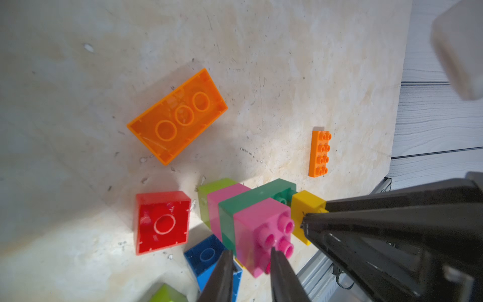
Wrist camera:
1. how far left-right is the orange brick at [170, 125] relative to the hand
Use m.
left 0.051 m
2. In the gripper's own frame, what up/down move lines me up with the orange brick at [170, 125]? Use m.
up 0.057 m
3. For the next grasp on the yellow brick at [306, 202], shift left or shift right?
right
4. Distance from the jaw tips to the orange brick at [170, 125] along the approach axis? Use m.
0.048 m
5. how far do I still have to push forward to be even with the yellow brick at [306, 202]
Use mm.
30 mm
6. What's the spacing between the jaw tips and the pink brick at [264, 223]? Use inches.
0.8 in
